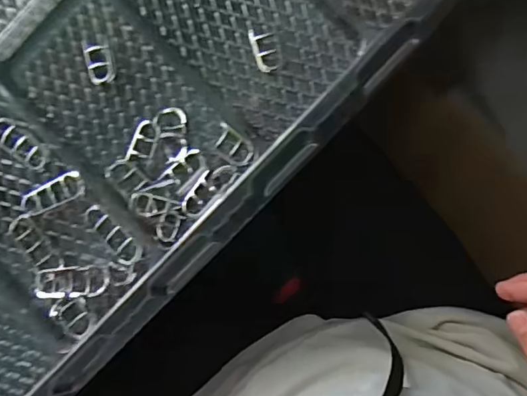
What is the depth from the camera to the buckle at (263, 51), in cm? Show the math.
Edges: (251, 28), (266, 73)
Physical span across the view ≈ 3.5 cm
Span in the image = sqrt((266 - 251)^2 + (73 - 28)^2) = 47 px
Focal length ≈ 490 px
Distance from the camera = focal length * physical span / span in the image = 490 * 3.5 / 47 = 36.5 cm
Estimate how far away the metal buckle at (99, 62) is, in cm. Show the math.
Edges: (99, 44), (99, 85)
Physical span across the view ≈ 3.2 cm
Span in the image = 85 - 44 = 41 px
Distance from the camera = focal length * physical span / span in the image = 490 * 3.2 / 41 = 38.2 cm
